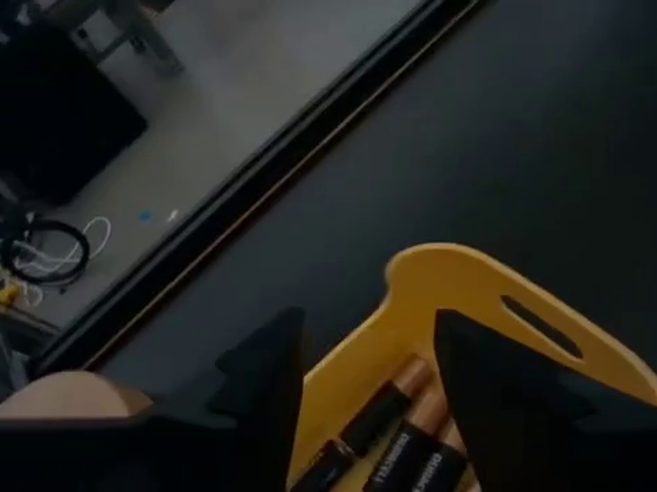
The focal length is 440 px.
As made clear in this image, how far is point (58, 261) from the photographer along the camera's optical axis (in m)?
1.775

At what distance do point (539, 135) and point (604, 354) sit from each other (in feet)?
0.513

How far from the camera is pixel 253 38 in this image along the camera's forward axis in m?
2.227

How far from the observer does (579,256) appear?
204mm

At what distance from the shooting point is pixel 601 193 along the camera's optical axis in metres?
0.216

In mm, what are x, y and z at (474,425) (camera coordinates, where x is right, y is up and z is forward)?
(28, -34, 84)

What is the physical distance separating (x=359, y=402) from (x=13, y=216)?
2.462 meters

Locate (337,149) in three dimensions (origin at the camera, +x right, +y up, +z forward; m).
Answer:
(0.006, 0.067, 0.308)

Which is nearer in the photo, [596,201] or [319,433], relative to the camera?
[319,433]

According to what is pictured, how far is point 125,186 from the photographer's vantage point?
6.387 ft

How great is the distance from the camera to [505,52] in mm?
296

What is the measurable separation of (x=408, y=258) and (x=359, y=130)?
163mm

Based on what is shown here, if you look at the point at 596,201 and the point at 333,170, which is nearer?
the point at 596,201

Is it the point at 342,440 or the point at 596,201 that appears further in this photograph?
the point at 596,201

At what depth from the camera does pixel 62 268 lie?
5.744ft

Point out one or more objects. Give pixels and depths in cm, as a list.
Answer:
- yellow tray (530, 328): 15.8 cm

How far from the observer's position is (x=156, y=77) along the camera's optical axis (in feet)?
7.916

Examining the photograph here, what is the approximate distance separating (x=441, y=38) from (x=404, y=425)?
0.914 ft
